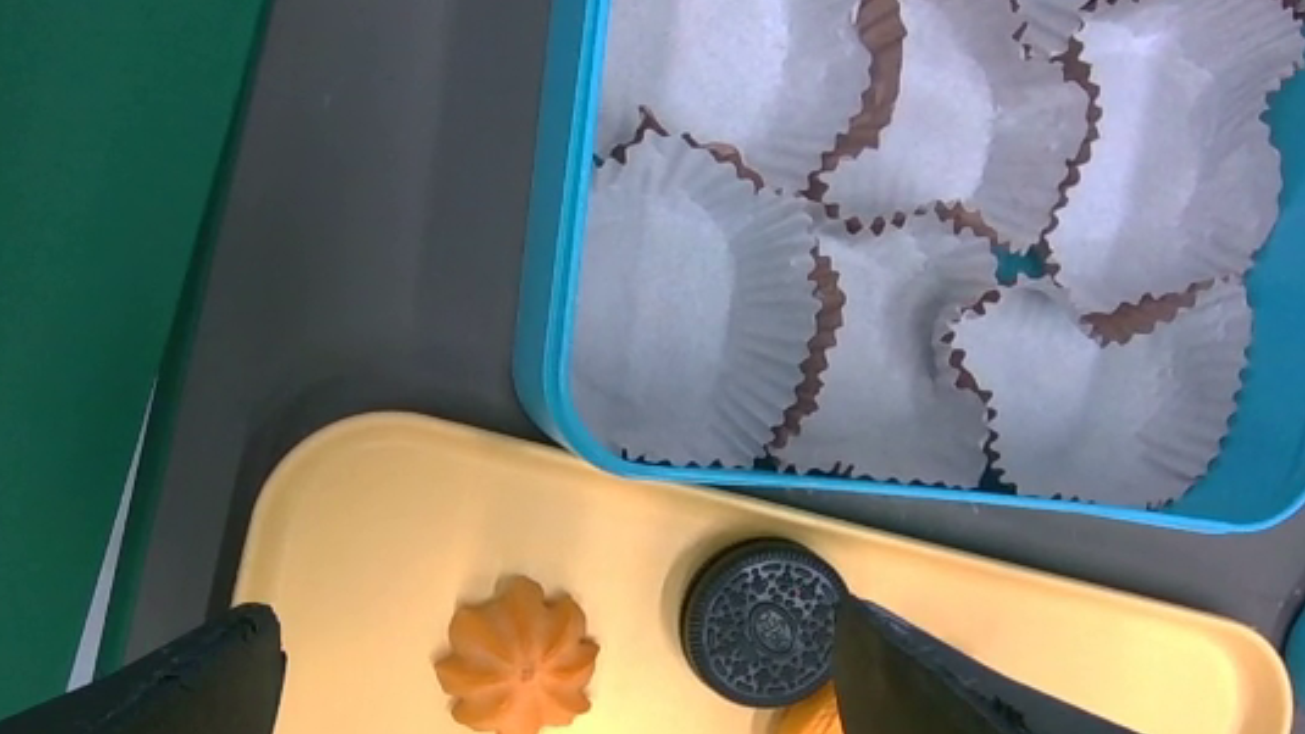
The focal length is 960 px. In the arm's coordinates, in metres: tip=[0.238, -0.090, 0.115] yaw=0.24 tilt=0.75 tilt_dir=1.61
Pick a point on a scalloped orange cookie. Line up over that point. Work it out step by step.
Scalloped orange cookie: at (515, 662)
Spot straight below the gripper: (486, 522)
Offset right in the picture ≈ 0.007 m
Offset up in the picture ≈ -0.036 m
Picture right, in the arm's axes = (cos(yaw), sin(yaw)) = (cos(0.24), sin(0.24)) = (0.971, 0.238)
Picture up, in the arm's axes = (-sin(yaw), cos(yaw)) = (-0.238, 0.971)
Move = offset right * picture right + offset up * picture up = 0.007 * (0.971, 0.238) + (-0.036) * (-0.238, 0.971) = (0.015, -0.033) m
New position = tip + move = (0.238, -0.090) + (0.015, -0.033) = (0.253, -0.123) m
Distance to move = sqrt(0.015^2 + (-0.033)^2) = 0.036 m
Lined up to begin with (within 0.02 m)? 0.036 >= 0.02, so no
